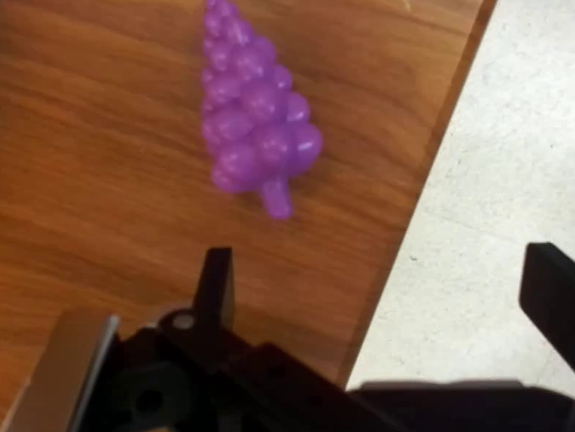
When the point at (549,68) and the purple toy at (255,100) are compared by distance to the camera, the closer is the purple toy at (255,100).
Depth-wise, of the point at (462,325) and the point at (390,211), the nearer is the point at (390,211).
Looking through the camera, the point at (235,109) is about 0.182 meters away.
